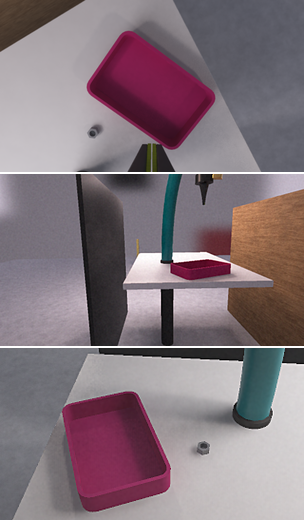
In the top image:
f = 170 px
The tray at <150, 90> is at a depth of 444 mm.
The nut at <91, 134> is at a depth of 456 mm.
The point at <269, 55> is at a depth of 1025 mm.
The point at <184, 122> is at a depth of 454 mm.
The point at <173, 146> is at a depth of 417 mm.
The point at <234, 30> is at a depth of 1007 mm.
